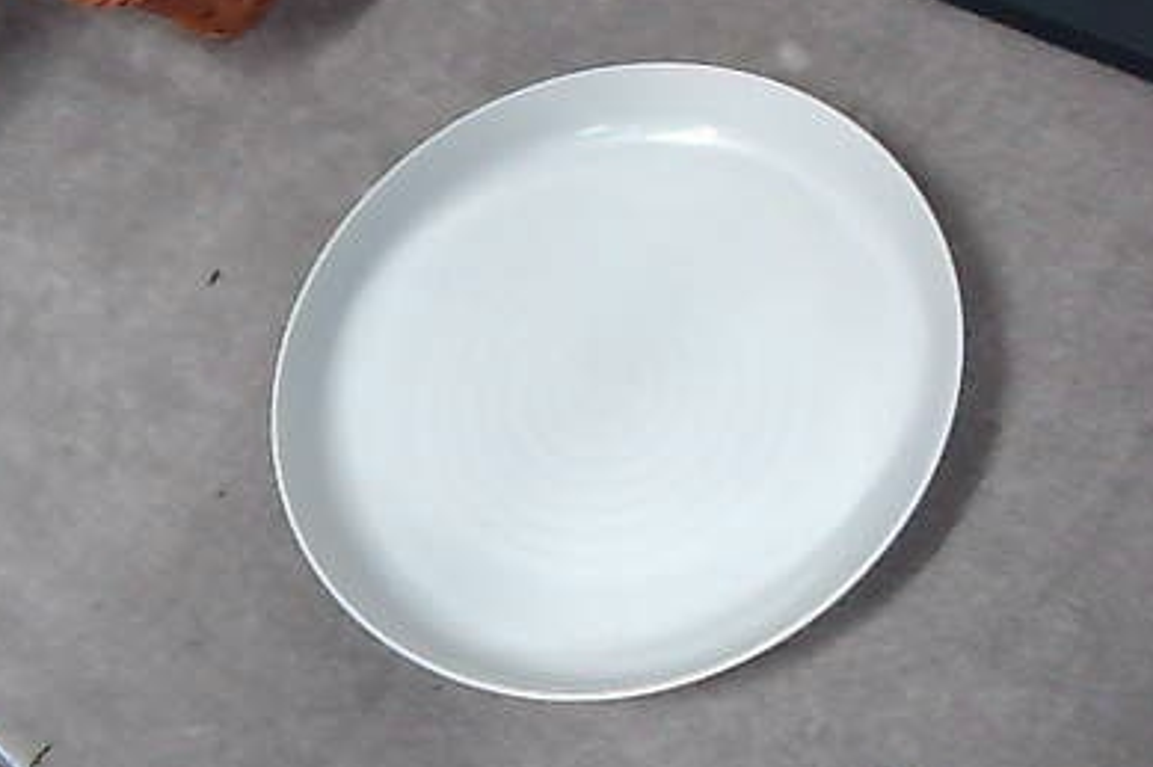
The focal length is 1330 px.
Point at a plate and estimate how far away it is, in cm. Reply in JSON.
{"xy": [620, 362], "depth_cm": 36.6}
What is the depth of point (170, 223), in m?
0.443
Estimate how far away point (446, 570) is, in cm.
36.1
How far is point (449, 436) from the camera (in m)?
0.375
